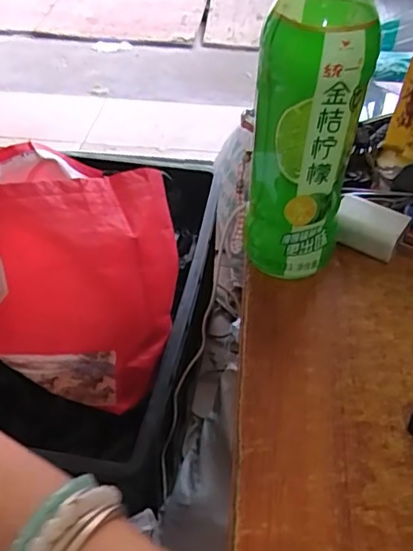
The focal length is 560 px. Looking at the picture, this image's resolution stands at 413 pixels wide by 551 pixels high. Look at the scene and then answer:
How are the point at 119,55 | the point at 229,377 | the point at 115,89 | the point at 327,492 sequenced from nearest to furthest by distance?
the point at 327,492 < the point at 229,377 < the point at 115,89 < the point at 119,55

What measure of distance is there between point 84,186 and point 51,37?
78.53 inches

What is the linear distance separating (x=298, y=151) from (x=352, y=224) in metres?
0.109

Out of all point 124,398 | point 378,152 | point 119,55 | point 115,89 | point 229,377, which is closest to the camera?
point 378,152

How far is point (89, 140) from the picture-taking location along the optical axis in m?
1.899

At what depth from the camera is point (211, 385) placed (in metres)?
1.066

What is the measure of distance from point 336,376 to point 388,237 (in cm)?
12.0

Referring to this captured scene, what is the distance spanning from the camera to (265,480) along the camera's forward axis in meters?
0.284

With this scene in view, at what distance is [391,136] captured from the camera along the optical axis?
1.590 ft

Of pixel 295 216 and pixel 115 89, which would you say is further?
pixel 115 89

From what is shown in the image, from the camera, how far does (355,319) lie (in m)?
0.363

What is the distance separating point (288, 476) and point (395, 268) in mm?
182

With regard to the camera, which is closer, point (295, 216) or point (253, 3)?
point (295, 216)

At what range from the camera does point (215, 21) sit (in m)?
2.594

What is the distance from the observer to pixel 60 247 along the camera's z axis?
24.14 inches

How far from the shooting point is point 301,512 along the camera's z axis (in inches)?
10.70

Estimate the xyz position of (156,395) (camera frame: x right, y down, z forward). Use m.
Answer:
(-0.061, 0.144, 0.676)

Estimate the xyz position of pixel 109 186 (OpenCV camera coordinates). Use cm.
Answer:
(-11.6, -10.6, 66.4)

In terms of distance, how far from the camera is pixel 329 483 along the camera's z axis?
28.4 centimetres

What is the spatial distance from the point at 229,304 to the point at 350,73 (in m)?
0.934

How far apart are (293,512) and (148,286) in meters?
0.436

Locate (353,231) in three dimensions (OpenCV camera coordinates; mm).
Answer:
(107, -32, 404)
